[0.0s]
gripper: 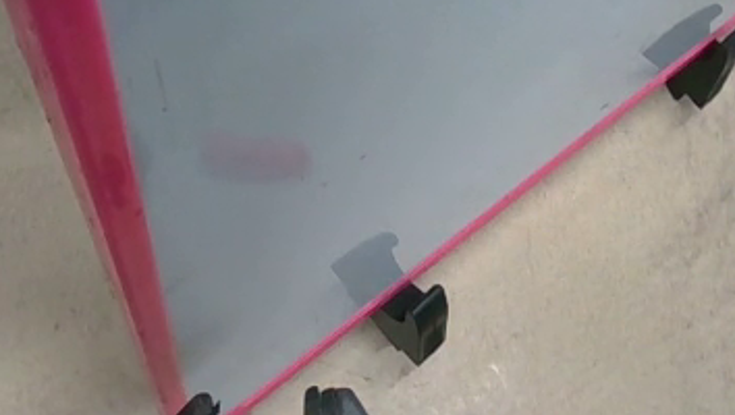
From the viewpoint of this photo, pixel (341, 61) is 4.9 in away.
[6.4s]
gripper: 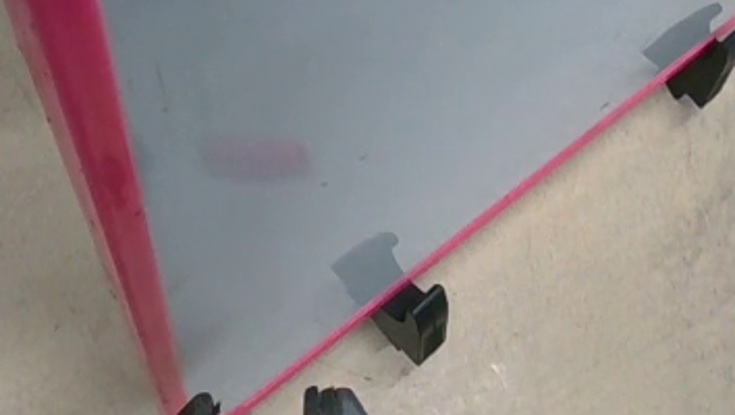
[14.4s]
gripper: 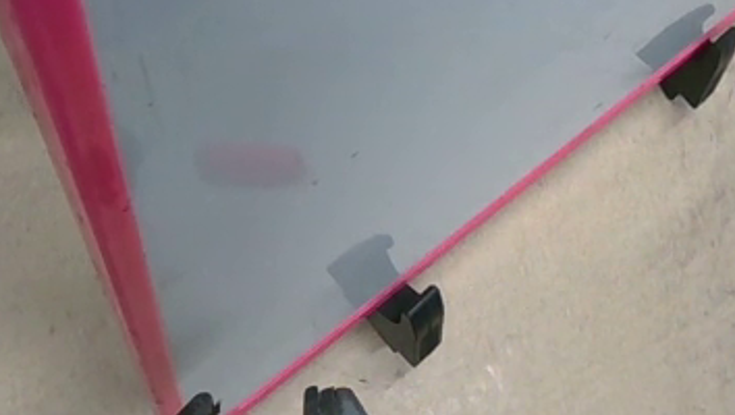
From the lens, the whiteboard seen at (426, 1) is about 4.9 in away.
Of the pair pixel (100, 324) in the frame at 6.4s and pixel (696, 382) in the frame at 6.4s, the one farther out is pixel (696, 382) in the frame at 6.4s.
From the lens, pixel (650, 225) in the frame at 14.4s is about 13.4 in away.
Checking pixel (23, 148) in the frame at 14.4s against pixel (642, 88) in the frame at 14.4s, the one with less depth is pixel (23, 148) in the frame at 14.4s.
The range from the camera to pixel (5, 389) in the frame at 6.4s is 9.4 in.
